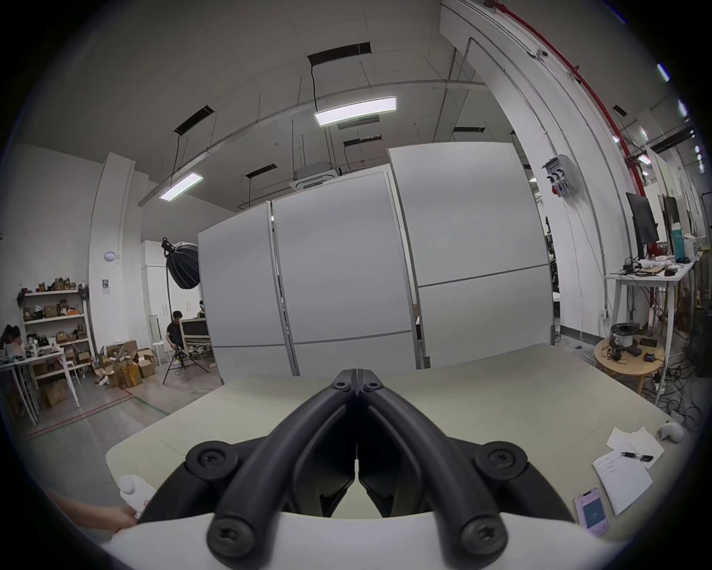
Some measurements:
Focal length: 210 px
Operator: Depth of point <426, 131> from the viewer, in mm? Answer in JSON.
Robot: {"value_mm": 5539}
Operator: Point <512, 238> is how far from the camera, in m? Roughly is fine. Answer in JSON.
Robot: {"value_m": 1.29}
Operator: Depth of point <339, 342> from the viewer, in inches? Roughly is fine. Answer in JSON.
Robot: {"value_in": 61}
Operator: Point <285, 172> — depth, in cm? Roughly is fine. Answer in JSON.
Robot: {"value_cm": 676}
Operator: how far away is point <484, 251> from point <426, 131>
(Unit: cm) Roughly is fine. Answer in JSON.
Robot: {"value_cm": 656}
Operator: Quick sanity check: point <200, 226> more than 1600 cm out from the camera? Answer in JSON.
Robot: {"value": false}
